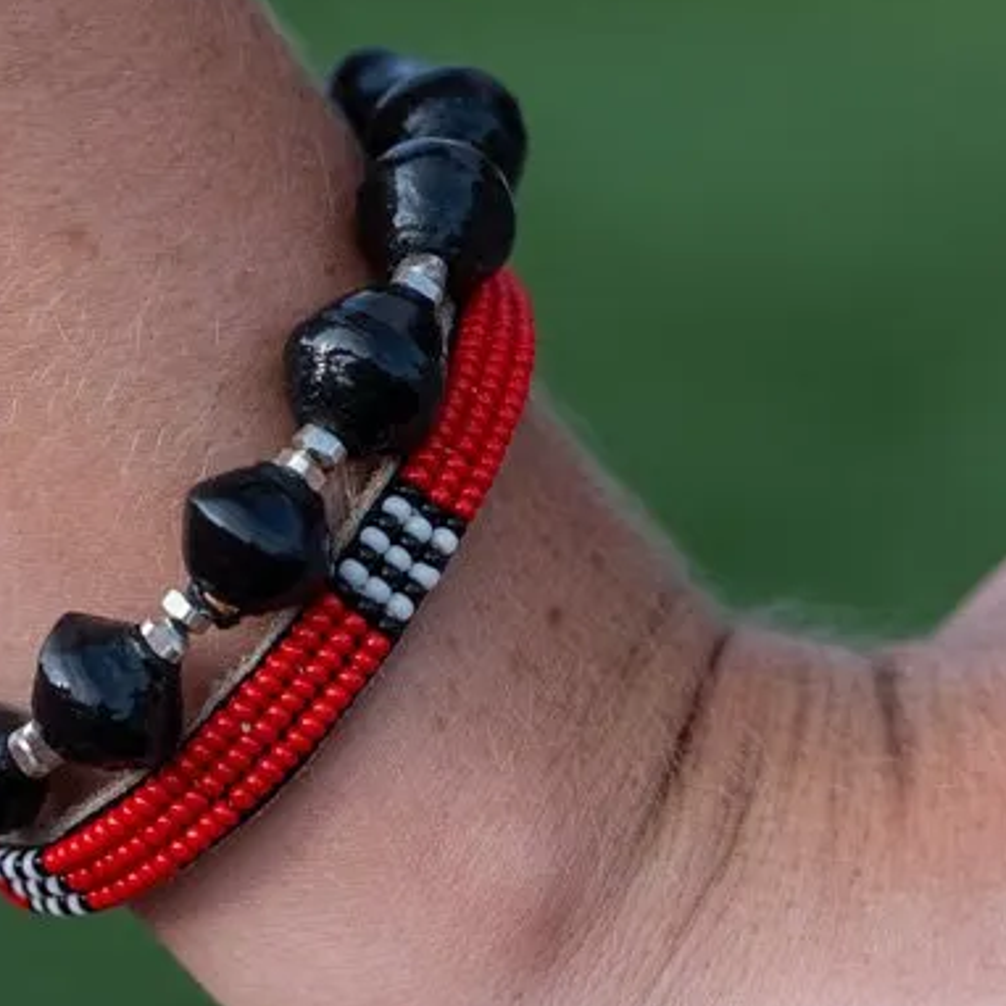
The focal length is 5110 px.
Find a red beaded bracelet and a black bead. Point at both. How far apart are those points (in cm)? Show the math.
Red beaded bracelet: at (301, 649), depth ≈ 37.1 cm
Black bead: at (370, 372), depth ≈ 36.6 cm
Difference in the image plane ≈ 2.1 cm
Depth difference = 37.1 - 36.6 = 0.5 cm
Total distance = √(difference in the image plane² + depth difference²) = √(2.1² + 0.5²) = 2.2 cm
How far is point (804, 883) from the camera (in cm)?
37.9
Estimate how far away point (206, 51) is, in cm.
37.3
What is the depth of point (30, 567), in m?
0.38
